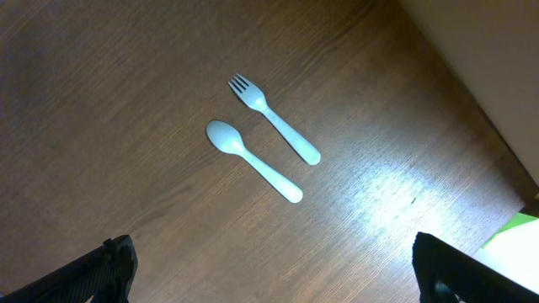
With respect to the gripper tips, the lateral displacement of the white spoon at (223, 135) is 0.058 m to the left.
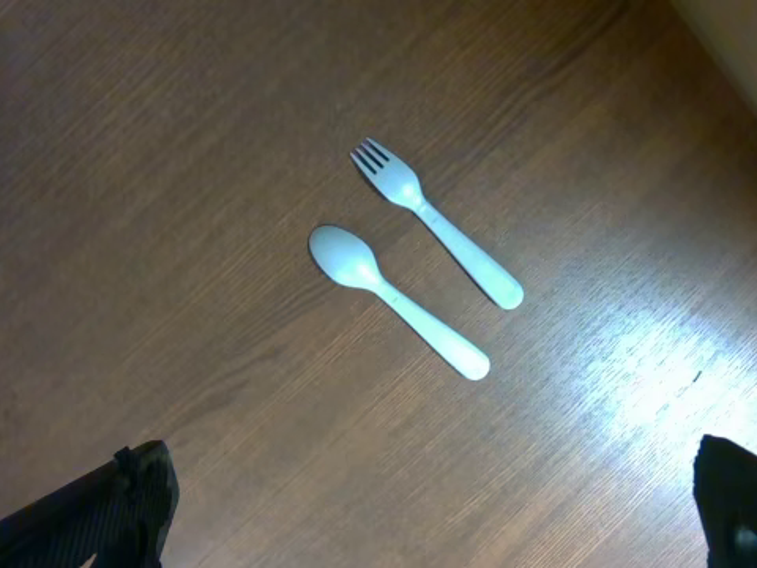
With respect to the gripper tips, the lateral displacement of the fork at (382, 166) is 0.029 m to the left.
